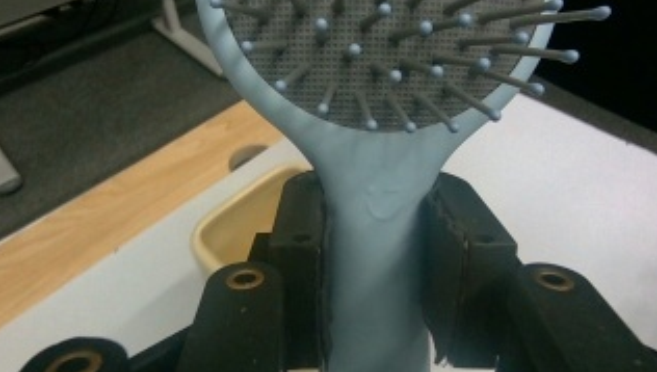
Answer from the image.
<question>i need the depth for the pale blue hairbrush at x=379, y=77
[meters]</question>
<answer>Roughly 0.082 m.</answer>
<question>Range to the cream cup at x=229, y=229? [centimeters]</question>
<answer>Looks like 25.1 cm.</answer>
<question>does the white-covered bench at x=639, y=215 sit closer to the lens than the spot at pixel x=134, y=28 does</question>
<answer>Yes.</answer>
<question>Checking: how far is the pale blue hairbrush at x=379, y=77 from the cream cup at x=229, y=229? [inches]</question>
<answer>Approximately 7.3 in.</answer>
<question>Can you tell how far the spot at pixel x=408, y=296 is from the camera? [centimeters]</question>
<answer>The camera is 9.0 cm from the spot at pixel x=408, y=296.</answer>
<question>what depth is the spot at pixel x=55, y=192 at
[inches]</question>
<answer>Somewhere near 50.5 in.</answer>
